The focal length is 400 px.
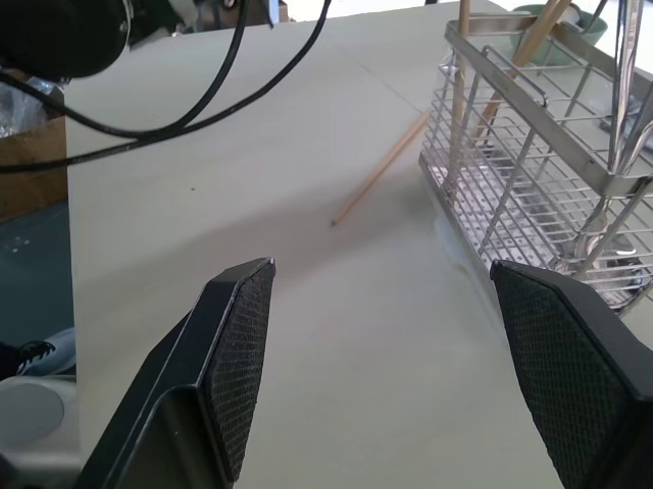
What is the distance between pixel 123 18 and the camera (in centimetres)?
19.2

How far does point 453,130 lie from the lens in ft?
1.102

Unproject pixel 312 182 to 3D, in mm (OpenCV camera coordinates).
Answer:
(-8, -60, 388)

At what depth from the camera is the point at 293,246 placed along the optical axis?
329 mm

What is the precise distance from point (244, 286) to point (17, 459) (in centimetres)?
39.6

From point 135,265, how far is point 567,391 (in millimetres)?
310

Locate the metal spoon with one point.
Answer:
(623, 82)

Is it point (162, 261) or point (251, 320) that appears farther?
point (162, 261)

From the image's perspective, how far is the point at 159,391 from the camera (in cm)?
5.6

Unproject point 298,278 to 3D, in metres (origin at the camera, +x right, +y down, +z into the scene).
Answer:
(-0.017, 0.026, 0.305)

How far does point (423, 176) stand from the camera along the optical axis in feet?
1.294

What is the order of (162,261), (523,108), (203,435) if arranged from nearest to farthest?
(203,435)
(523,108)
(162,261)

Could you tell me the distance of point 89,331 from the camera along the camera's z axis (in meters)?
0.275

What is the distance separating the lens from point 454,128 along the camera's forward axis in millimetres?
334

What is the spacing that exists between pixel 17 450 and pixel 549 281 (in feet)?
1.435

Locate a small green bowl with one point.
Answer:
(593, 42)

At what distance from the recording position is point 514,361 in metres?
0.089

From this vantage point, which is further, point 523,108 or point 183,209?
point 183,209

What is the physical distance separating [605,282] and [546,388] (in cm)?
24.4
